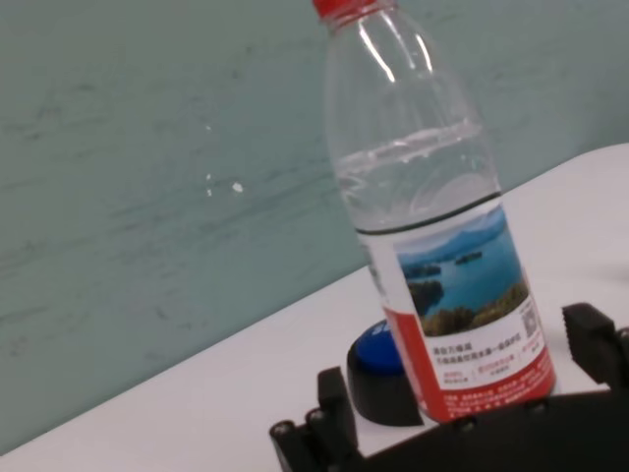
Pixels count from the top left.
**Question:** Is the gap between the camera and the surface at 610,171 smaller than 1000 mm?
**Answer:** Yes

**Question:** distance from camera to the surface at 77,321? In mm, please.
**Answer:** Roughly 481 mm

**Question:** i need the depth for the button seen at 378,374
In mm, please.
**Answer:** Roughly 321 mm

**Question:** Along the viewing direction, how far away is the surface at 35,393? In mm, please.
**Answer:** Roughly 471 mm

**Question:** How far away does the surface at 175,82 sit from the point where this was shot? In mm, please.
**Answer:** Roughly 502 mm

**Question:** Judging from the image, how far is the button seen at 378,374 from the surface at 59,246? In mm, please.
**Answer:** Roughly 290 mm

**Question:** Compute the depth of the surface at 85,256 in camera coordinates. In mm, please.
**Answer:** Roughly 480 mm

